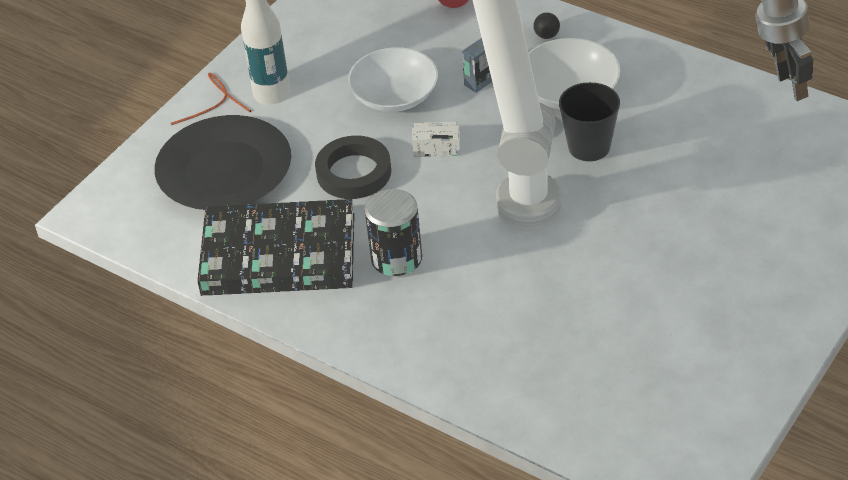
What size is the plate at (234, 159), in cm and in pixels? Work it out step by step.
True size ≈ 20.8 cm
Opposite edges: (154, 169), (290, 153)
Size in pixels = √((290 - 154)² + (169 - 153)²) = 137 px
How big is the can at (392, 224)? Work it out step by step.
True size ≈ 12.5 cm
Opposite edges: (389, 189), (397, 275)
Size in pixels = √((397 - 389)² + (275 - 189)²) = 86 px
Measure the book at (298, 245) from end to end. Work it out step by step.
True size ≈ 21.8 cm
Opposite edges: (201, 251), (353, 243)
Size in pixels = √((353 - 201)² + (251 - 243)²) = 152 px
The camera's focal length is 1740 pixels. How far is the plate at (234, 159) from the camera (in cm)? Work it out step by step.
Depth = focal length · true size / size in pixels = 1740 · 20.8 / 137 = 264.2 cm
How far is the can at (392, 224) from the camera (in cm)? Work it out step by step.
Depth = focal length · true size / size in pixels = 1740 · 12.5 / 86 = 252.9 cm
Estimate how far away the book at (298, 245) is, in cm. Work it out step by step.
Depth = focal length · true size / size in pixels = 1740 · 21.8 / 152 = 249.6 cm
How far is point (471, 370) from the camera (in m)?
2.356
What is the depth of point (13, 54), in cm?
386.1
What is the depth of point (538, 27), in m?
2.799
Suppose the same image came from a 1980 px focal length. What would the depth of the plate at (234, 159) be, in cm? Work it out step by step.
Depth = focal length · true size / size in pixels = 1980 · 20.8 / 137 = 300.6 cm
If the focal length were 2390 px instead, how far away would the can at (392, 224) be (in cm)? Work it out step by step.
Depth = focal length · true size / size in pixels = 2390 · 12.5 / 86 = 347.4 cm
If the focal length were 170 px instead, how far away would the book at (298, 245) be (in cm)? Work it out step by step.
Depth = focal length · true size / size in pixels = 170 · 21.8 / 152 = 24.4 cm
